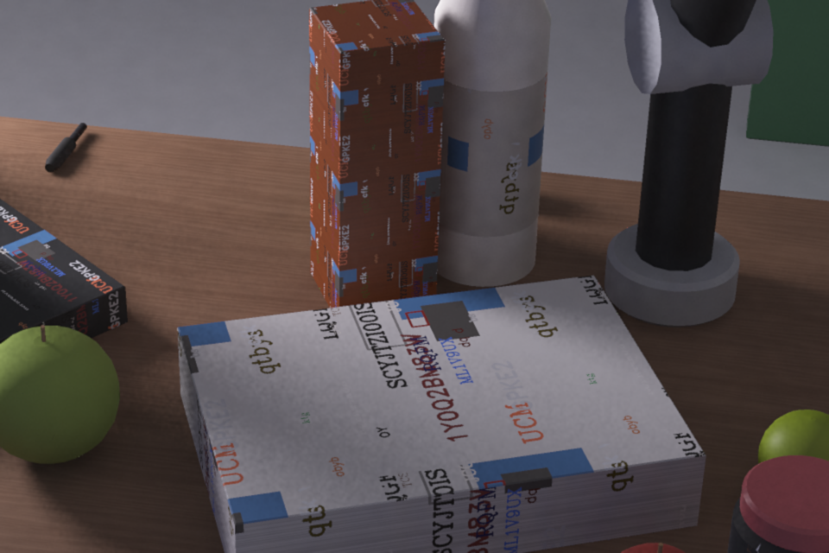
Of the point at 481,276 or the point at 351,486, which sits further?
the point at 481,276

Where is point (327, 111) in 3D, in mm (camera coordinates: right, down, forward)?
(-55, -105, 1276)

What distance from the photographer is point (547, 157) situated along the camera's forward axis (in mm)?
3097

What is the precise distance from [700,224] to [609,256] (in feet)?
0.231

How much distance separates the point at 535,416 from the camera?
1.167 m

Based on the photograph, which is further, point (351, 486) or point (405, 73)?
point (405, 73)

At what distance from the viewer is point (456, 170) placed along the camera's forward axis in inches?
52.64

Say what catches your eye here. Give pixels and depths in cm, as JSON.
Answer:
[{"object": "box", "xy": [375, 150], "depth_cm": 127.1}]

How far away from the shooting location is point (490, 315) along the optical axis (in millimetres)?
1254

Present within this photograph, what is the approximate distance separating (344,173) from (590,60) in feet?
7.077

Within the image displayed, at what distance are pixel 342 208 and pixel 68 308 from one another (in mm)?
188

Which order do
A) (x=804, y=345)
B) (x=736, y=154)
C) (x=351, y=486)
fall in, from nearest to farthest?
(x=351, y=486)
(x=804, y=345)
(x=736, y=154)

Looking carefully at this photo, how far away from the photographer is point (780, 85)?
3102 mm

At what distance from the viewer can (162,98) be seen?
127.17 inches

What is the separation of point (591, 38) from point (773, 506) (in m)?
2.513

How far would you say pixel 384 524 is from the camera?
110.5 centimetres

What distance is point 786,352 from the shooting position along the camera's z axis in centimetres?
132.0

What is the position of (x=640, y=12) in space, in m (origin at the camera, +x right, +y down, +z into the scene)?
(0.142, -0.166, 1.262)
